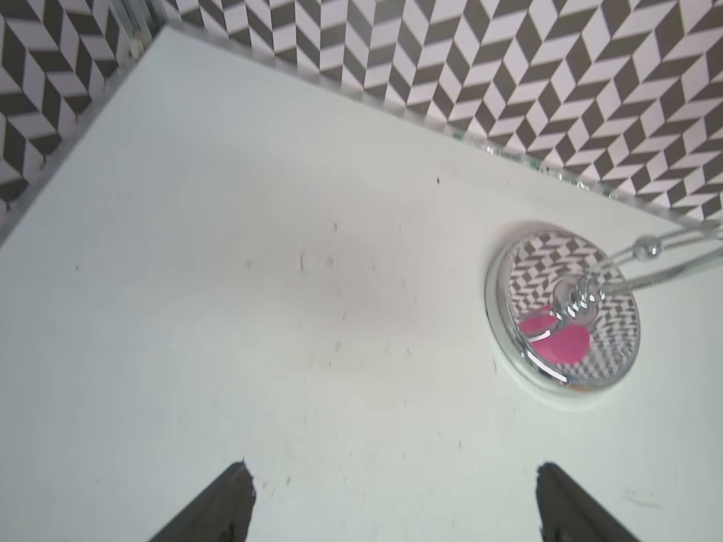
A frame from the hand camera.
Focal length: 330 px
How far back from the lens is point [365, 55]?
A. 5.7 inches
B. 21.2 inches
C. 13.7 inches
D. 8.9 inches
=> C.
Range to point [379, 193]?
A. 2.2 inches
B. 13.3 inches
C. 4.0 inches
D. 7.3 inches
=> B.
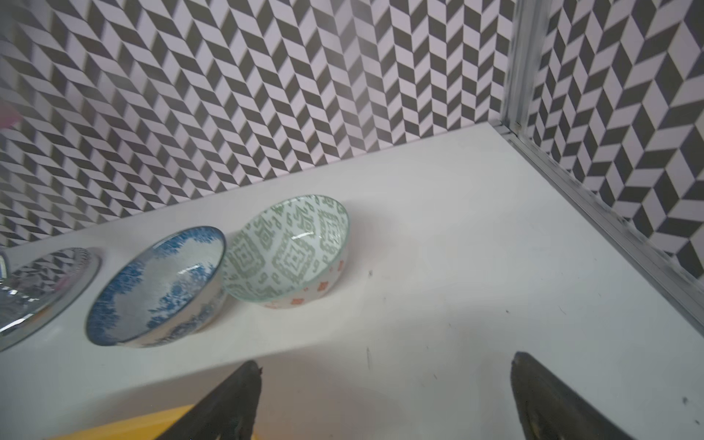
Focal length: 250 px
How far back from the lens is point [87, 232]?
A. 30.4 inches
B. 9.2 inches
C. 55.2 inches
D. 16.7 inches
=> D.
Range to point [524, 227]?
A. 19.3 inches
B. 9.7 inches
C. 75.9 inches
D. 38.2 inches
=> B.
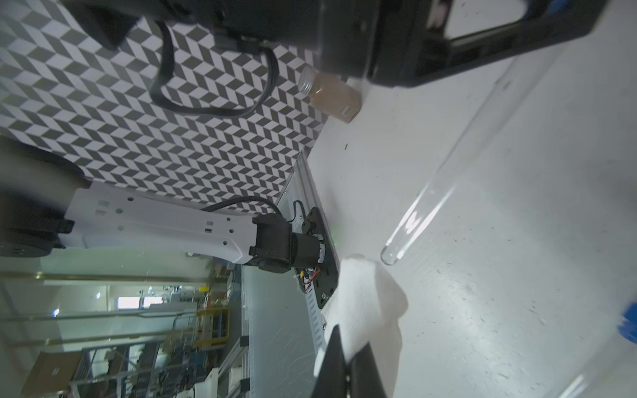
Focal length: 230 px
How far back from the lens is point [289, 141]?
A. 95.2 inches
B. 49.1 inches
C. 25.4 inches
=> C.
Range to point [472, 327]?
A. 7.7 inches
B. 3.7 inches
C. 16.1 inches
=> A.
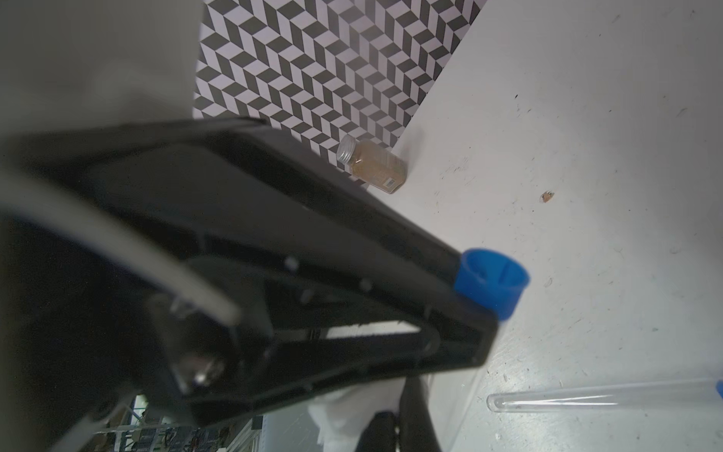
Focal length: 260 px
How far back from the lens is point [616, 295]?
A. 23.3 inches
B. 12.3 inches
C. 6.5 inches
=> C.
Range to point [598, 340]?
A. 6.5 inches
B. 3.6 inches
C. 2.0 inches
=> A.
